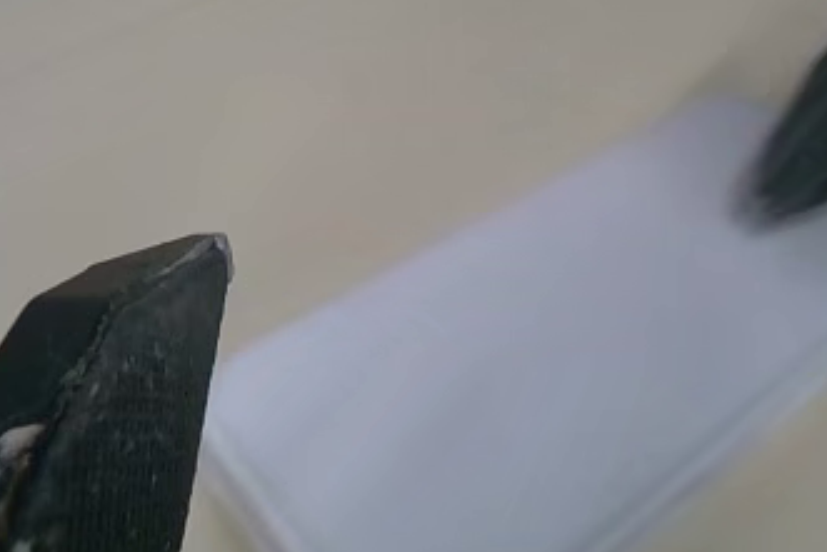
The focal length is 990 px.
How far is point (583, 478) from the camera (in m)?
0.239
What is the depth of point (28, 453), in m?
0.061
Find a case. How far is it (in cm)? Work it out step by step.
Position in the image: (538, 435)
Edges: (445, 238), (674, 502)
Size in the image = √((674 - 445)² + (502 - 238)²) = 349 px
True size ≈ 9.5 cm
Distance = focal length × true size / size in the image = 990 × 9.5 / 349 = 26.9 cm
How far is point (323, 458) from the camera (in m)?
0.234
